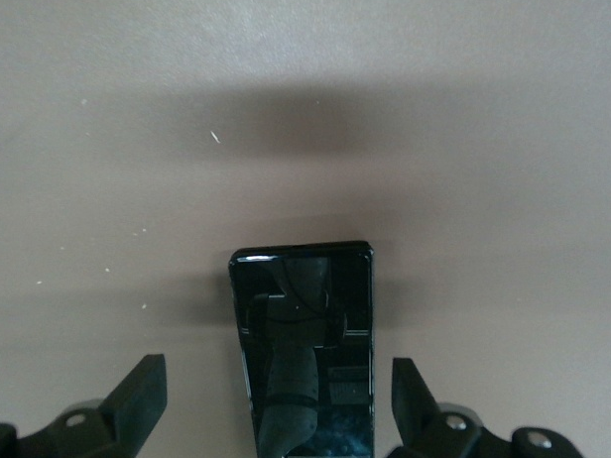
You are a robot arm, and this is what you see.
Calculate the distance from point (315, 434) to the phone near (305, 355).
Answer: 5.6 cm
Estimate the true distance between point (513, 26) and point (208, 106).
Answer: 13.6 cm
What is the distance between the camera and point (208, 106)?
Answer: 17.1 cm
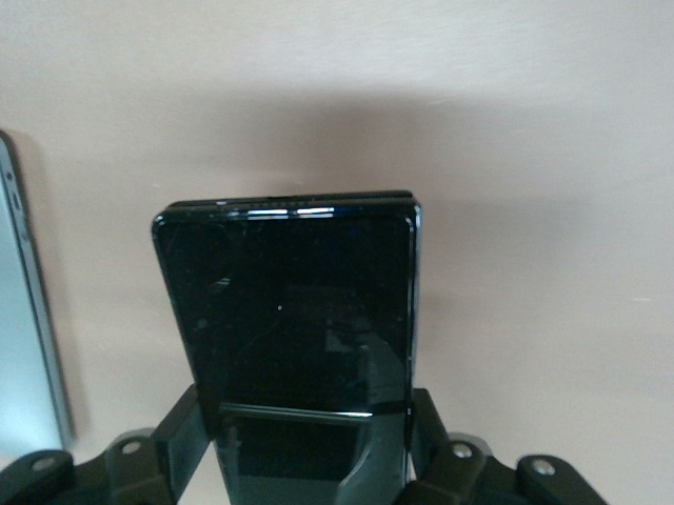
Calculate the distance from point (100, 193) to the black phone near (290, 305).
Answer: 13.6 cm
Estimate the true distance between point (131, 266) and point (526, 259).
Answer: 19.5 cm
What is the distance between the camera and the black phone near (290, 305)?
Answer: 11.8 cm
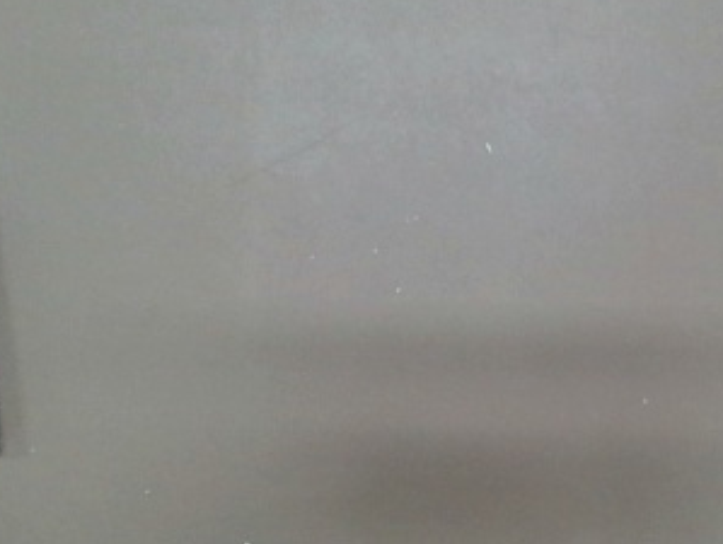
Calculate the distance from point (255, 344) to point (158, 168).
Answer: 12.0 cm
Estimate the true distance between point (460, 421) and point (76, 499).
Answer: 24.1 cm
What is the distance between the camera and point (267, 281)?
Answer: 57.2 cm
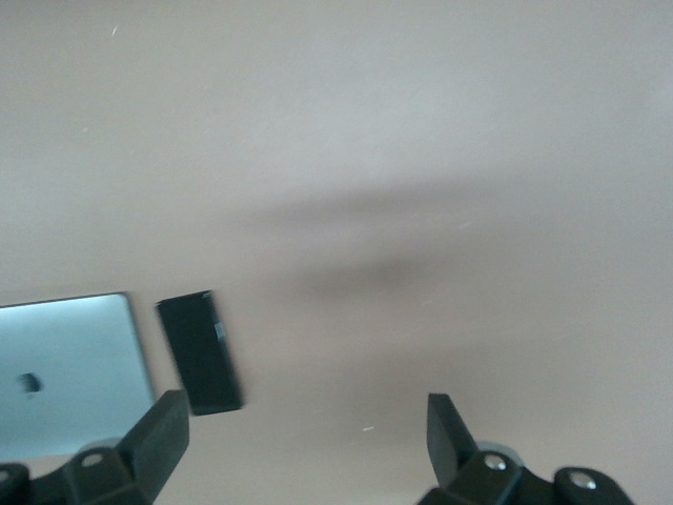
Calculate the distance from the slim black rectangular phone near (200, 351) to point (314, 277).
Answer: 17.4 cm
Estimate the true distance between point (632, 213) and point (61, 475).
Answer: 53.3 cm
What is the distance between the camera and the slim black rectangular phone near (200, 351)?
Answer: 50.6 cm
